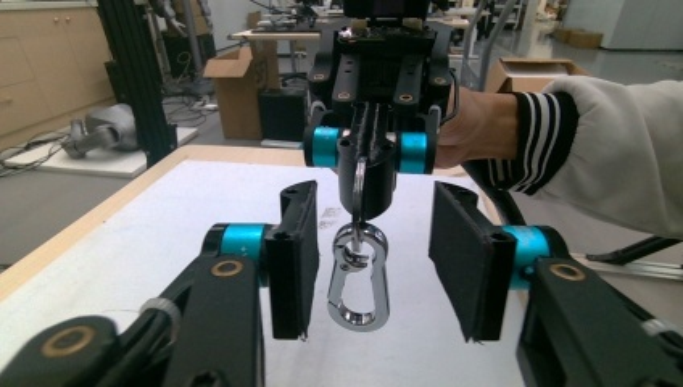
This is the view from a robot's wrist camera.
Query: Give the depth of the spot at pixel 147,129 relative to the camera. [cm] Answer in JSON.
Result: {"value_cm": 133.1}
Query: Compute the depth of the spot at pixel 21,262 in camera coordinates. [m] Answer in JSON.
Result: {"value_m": 0.422}
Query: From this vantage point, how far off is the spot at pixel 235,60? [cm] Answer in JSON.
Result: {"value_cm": 214.0}
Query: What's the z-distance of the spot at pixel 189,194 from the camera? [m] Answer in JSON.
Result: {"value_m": 0.517}
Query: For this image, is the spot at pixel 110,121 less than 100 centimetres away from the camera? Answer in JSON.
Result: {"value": false}
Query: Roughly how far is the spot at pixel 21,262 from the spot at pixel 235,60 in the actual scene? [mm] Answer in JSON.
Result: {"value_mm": 1955}
